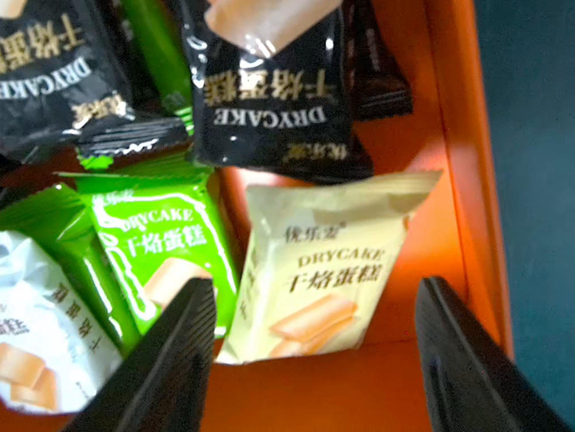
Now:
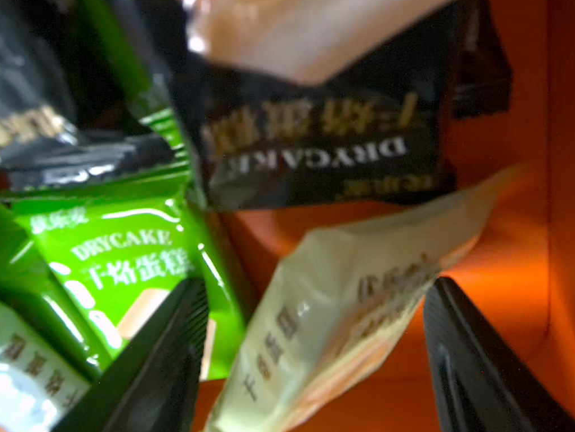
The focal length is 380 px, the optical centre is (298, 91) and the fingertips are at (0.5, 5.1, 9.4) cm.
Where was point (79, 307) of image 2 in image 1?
[114, 271]
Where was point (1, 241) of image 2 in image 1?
[59, 214]
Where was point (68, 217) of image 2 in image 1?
[120, 196]
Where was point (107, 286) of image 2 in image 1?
[139, 254]
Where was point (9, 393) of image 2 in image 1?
[53, 330]
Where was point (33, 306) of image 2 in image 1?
[74, 267]
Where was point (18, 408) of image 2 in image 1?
[58, 344]
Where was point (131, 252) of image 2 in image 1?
[161, 227]
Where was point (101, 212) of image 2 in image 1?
[144, 194]
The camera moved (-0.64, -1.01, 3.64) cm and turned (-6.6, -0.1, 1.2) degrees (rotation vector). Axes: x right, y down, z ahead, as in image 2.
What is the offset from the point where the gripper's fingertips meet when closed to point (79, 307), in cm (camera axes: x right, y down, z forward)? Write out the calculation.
Match in image 1: (114, 271)
Lens distortion: small
With the camera's turn undone = (114, 271) rotated by (6.6, 0.1, -1.2) degrees = (126, 223)
Shift in y = 223 - 307 = -84 px
Pixels from centre = 223 - 91 = 132 px
Depth = (focal length * move down - pixels from centre * move ahead) / shift = (380 * (-1.01) - 132 * 3.64) / (-84) = (-383.8 - 480.48) / (-84) = -864.28 / (-84) = 10.3 cm
Right of the camera ~ -6.0 cm
Down from the camera ~ 5.5 cm
Offset = (right, down, depth) - fingertips = (-6.0, 5.5, 10.3) - (0.5, 5.1, 9.4) = (-6.5, 0.4, 0.9) cm
Between the fingers? no
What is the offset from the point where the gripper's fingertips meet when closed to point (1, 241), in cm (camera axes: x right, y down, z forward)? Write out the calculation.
Match in image 1: (59, 214)
Lens distortion: small
With the camera's turn undone = (59, 214) rotated by (6.6, 0.1, -1.2) degrees = (69, 172)
Shift in y = 172 - 241 = -69 px
Pixels from centre = 172 - 91 = 81 px
Depth = (focal length * move down - pixels from centre * move ahead) / shift = (380 * (-1.01) - 81 * 3.64) / (-69) = (-383.8 - 294.84) / (-69) = -678.64 / (-69) = 9.8 cm
Right of the camera ~ -7.7 cm
Down from the camera ~ 3.7 cm
Offset = (right, down, depth) - fingertips = (-7.7, 3.7, 9.8) - (0.5, 5.1, 9.4) = (-8.2, -1.4, 0.4) cm
Between the fingers? no
